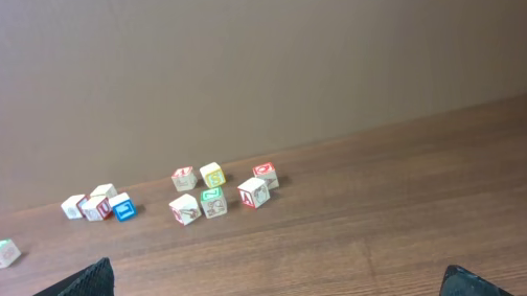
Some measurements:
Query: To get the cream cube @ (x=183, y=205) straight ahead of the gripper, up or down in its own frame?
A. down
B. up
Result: A. down
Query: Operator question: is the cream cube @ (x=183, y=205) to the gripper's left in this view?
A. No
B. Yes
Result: B. Yes
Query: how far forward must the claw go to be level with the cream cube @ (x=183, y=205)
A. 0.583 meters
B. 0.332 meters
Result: B. 0.332 meters
